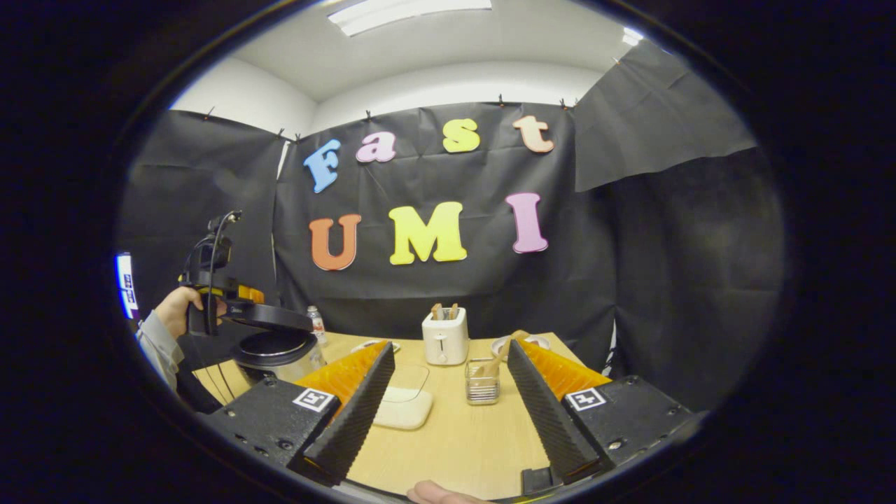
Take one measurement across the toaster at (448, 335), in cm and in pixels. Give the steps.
True span ≈ 13.9 cm
Edge pixels: (422, 338), (468, 334)
Span in pixels = sqrt((468 - 422)^2 + (338 - 334)^2) = 46 px
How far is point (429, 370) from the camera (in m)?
0.609
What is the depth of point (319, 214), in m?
1.077
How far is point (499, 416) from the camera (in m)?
0.356
